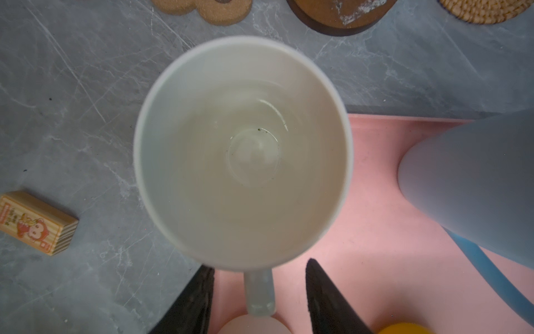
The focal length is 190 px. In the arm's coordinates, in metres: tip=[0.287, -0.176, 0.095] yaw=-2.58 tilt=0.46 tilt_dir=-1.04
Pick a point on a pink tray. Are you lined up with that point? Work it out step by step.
Pink tray: pixel (399, 269)
Spot straight below the gripper: (258, 272)
Error right in the image ≈ 0.134 m
Error up in the image ≈ -0.043 m
Image right, in the arm's axes = (cos(yaw), sin(yaw)) = (cos(-2.58), sin(-2.58)) = (-0.846, -0.533)
Image up, in the arm's axes = (-sin(yaw), cos(yaw)) = (0.533, -0.846)
Move = error right × image right + error up × image up = 0.134 × (-0.846, -0.533) + (-0.043) × (0.533, -0.846) = (-0.136, -0.035) m
Goal = tip + move = (0.287, -0.176) + (-0.136, -0.035) = (0.151, -0.211) m
Length of the move = √((-0.136)² + (-0.035)²) = 0.140 m
Lined up (within 0.02 m)? 0.140 ≥ 0.02, so no
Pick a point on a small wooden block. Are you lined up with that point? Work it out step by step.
Small wooden block: pixel (47, 220)
Spot straight below the gripper: (258, 272)
Error right in the image ≈ -0.184 m
Error up in the image ≈ 0.005 m
Image right, in the arm's axes = (cos(yaw), sin(yaw)) = (cos(-2.58), sin(-2.58)) = (-0.846, -0.533)
Image up, in the arm's axes = (-sin(yaw), cos(yaw)) = (0.533, -0.846)
Move = error right × image right + error up × image up = -0.184 × (-0.846, -0.533) + 0.005 × (0.533, -0.846) = (0.158, 0.094) m
Goal = tip + move = (0.287, -0.176) + (0.158, 0.094) = (0.445, -0.082) m
Length of the move = √(0.158² + 0.094²) = 0.184 m
Lined up (within 0.02 m)? 0.184 ≥ 0.02, so no
